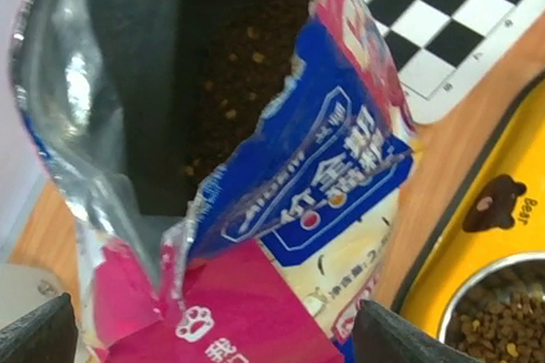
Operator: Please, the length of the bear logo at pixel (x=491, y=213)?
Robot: Approximately 4.4 cm.
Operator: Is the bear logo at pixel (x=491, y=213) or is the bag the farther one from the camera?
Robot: The bear logo.
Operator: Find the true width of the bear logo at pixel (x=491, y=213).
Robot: Approximately 3.0 cm.
